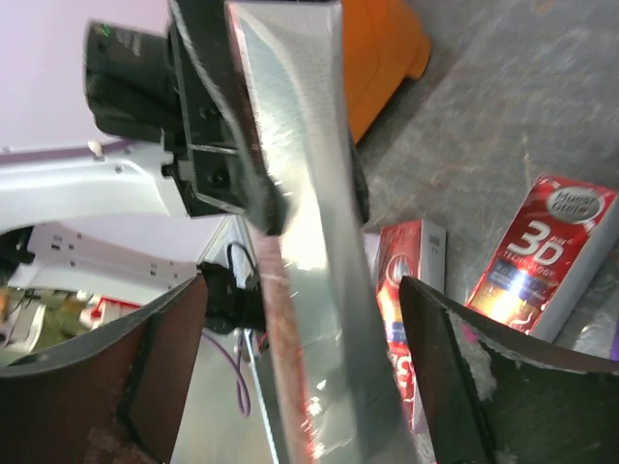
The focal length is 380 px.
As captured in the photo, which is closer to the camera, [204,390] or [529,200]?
[529,200]

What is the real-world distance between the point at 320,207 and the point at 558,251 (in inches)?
9.43

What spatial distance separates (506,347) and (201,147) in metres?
0.137

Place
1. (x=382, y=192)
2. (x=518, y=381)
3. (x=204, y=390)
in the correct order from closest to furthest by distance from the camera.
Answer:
(x=518, y=381)
(x=382, y=192)
(x=204, y=390)

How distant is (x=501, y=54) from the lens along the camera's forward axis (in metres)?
0.397

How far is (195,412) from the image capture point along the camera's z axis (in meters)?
0.720

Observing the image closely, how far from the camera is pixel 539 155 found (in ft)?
1.109

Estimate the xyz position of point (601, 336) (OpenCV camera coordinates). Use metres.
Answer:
(0.211, 0.075, 0.269)

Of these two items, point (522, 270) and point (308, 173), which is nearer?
point (308, 173)

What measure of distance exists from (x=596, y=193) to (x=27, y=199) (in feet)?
1.403

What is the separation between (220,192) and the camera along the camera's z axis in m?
0.163

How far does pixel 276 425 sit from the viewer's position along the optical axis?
518mm

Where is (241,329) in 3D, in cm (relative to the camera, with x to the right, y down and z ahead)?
(-9.7, 14.0, 55.1)

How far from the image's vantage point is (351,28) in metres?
0.408

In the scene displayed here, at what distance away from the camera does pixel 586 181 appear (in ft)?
0.993

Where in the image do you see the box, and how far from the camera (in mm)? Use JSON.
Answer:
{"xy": [309, 243], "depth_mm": 114}

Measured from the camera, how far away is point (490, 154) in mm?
376

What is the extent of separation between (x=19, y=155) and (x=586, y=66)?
0.483m
